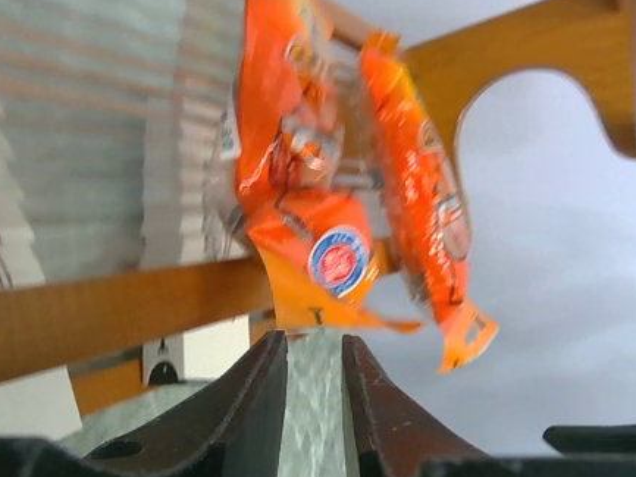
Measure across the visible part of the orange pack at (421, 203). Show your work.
Actual size ~ 17.3 cm
Opposite edges: (374, 36), (467, 362)
Size in pixels = sqrt((467 - 374)**2 + (362 - 36)**2) = 339 px
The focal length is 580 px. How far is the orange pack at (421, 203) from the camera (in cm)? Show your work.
Depth = focal length * actual size / size in pixels = 580 * 17.3 / 339 = 29.6 cm
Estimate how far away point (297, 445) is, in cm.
48.3
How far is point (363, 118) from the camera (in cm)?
28.6
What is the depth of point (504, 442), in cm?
66.0
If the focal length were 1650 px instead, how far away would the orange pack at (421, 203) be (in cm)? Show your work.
Depth = focal length * actual size / size in pixels = 1650 * 17.3 / 339 = 84.2 cm
